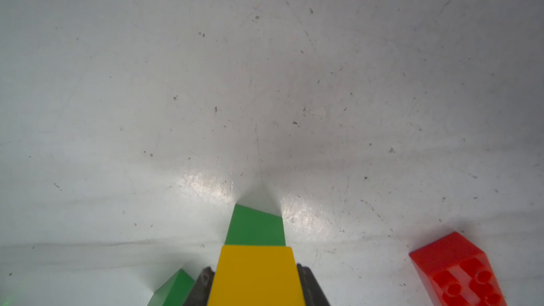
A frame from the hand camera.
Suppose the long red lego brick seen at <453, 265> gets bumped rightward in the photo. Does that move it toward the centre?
no
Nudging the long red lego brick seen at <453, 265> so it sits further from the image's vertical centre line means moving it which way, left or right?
right
